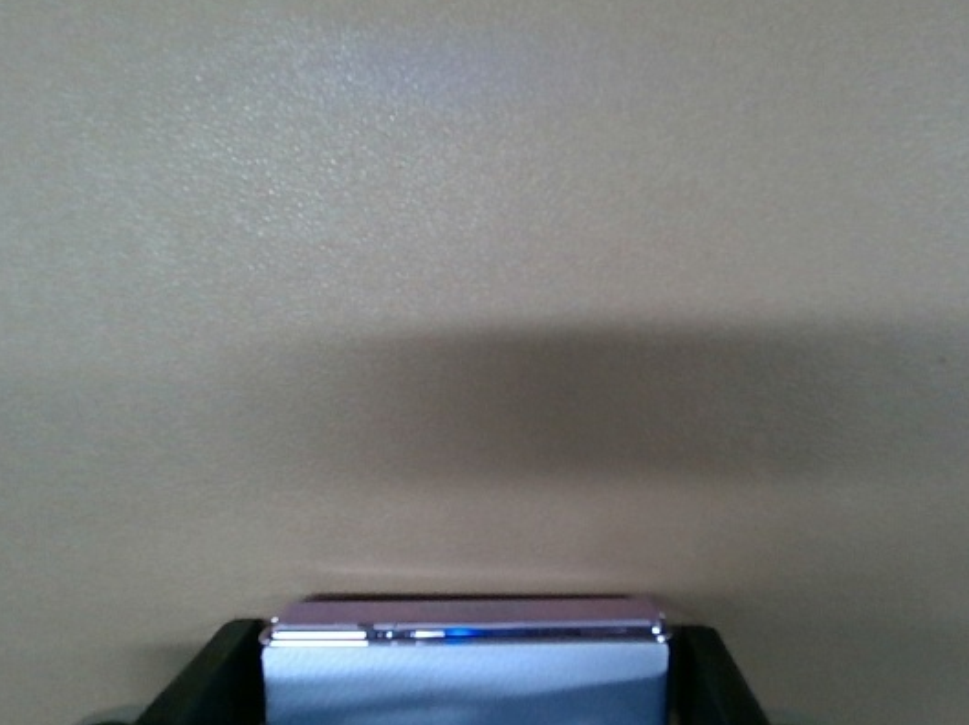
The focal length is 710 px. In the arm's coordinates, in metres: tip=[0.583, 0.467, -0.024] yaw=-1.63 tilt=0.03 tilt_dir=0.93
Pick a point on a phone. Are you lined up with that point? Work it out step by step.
Phone: pixel (468, 724)
Going straight down, the gripper lands at: (478, 645)
Offset right in the image ≈ 0.002 m
Offset up in the image ≈ 0.004 m
Image right, in the arm's axes = (cos(yaw), sin(yaw)) = (cos(-1.63), sin(-1.63)) = (-0.059, -0.998)
Image up, in the arm's axes = (-sin(yaw), cos(yaw)) = (0.998, -0.059)
Move = offset right * image right + offset up * image up = 0.002 * (-0.059, -0.998) + 0.004 * (0.998, -0.059) = (0.004, -0.002) m
Target = tip + move = (0.583, 0.467) + (0.004, -0.002) = (0.587, 0.465) m
Distance to move = sqrt(0.004^2 + (-0.002)^2) = 0.004 m
Lined up (within 0.02 m)? 0.004 < 0.02, so yes
